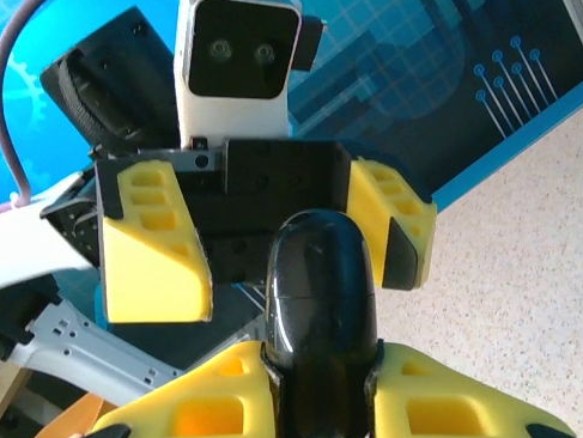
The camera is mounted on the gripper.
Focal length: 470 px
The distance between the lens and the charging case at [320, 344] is 3.1 inches.
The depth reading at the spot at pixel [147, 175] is 6.6 inches.
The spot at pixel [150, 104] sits 10.7 inches from the camera.
